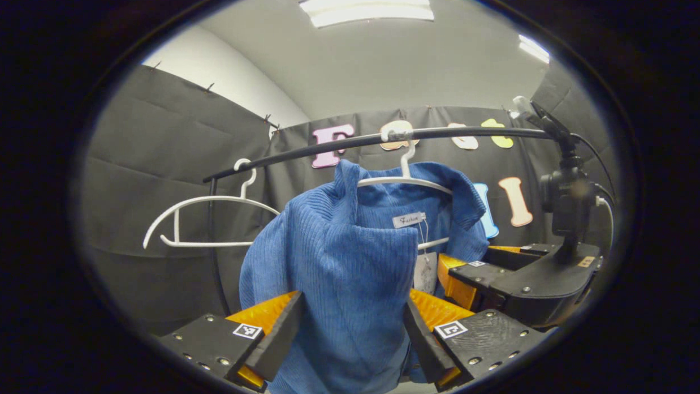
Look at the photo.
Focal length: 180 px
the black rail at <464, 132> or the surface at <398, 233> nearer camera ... the surface at <398, 233>
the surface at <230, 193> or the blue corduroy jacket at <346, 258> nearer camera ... the blue corduroy jacket at <346, 258>
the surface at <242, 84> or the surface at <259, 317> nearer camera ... the surface at <259, 317>
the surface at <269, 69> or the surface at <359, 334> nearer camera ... the surface at <359, 334>
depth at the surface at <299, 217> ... 14.4cm
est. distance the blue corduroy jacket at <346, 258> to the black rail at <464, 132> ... 27.4cm
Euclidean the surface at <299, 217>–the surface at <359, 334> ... 12.0cm
